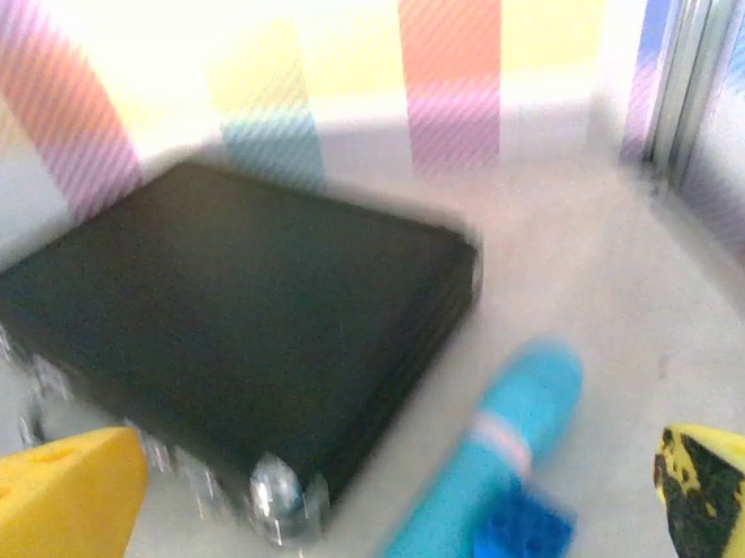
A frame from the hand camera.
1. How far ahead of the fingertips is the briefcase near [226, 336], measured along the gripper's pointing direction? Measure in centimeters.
It's 16.5 centimeters.
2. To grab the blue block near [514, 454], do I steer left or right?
Should be right.
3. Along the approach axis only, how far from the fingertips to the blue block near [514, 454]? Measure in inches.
About 4.3 inches, forward only.
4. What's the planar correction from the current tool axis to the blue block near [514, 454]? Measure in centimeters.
Move 5.7 centimeters right and 11.6 centimeters down.
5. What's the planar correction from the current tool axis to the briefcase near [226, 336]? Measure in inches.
It's 3.6 inches left and 3.5 inches down in the gripper's frame.
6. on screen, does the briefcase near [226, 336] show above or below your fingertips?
The briefcase near [226, 336] appears above the fingertips in the 2D image.
